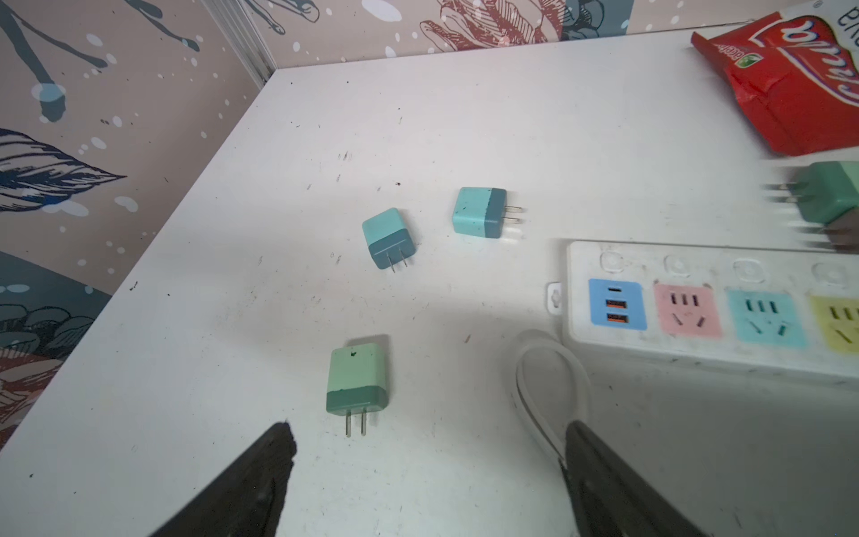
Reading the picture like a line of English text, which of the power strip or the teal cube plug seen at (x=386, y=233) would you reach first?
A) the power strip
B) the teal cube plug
B
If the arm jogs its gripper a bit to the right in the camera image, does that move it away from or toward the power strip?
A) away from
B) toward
B
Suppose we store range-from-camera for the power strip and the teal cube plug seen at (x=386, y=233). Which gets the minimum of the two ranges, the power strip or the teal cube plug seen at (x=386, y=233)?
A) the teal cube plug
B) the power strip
B
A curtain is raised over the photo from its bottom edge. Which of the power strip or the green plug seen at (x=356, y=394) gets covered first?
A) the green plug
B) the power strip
A
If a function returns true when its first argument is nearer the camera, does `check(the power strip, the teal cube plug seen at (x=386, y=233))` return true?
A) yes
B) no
A
